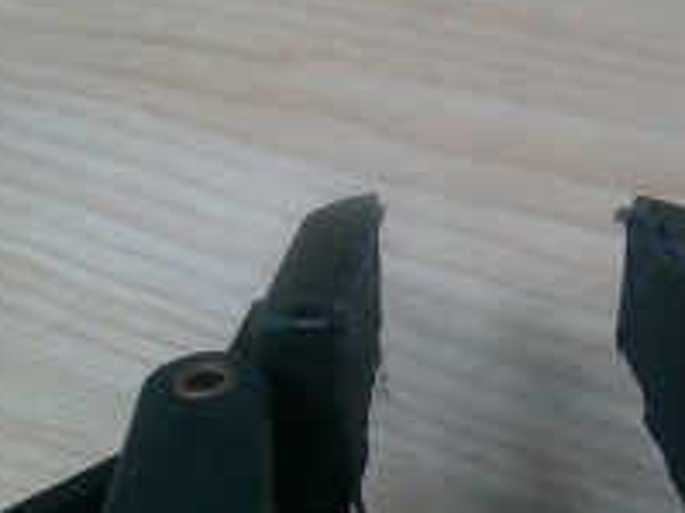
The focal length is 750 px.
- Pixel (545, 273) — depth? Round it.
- The camera is 6 in from pixel (545, 273).
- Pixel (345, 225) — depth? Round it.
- The camera is 4 in from pixel (345, 225).
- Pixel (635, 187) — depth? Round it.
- The camera is 6 in from pixel (635, 187).
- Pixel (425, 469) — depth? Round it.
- The camera is 5 in from pixel (425, 469).
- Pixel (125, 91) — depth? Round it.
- The camera is 7 in from pixel (125, 91).
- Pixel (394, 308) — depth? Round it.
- The camera is 6 in from pixel (394, 308).
